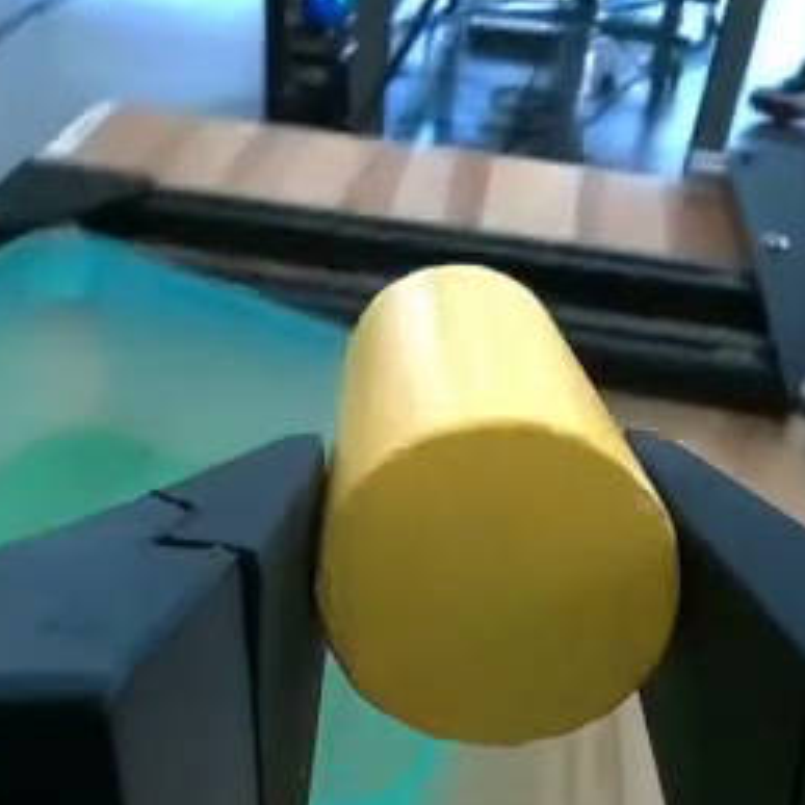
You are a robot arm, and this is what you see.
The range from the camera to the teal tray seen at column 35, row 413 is 12 inches.
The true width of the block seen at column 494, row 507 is 1 inch.
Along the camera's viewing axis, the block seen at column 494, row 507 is 3 inches out.
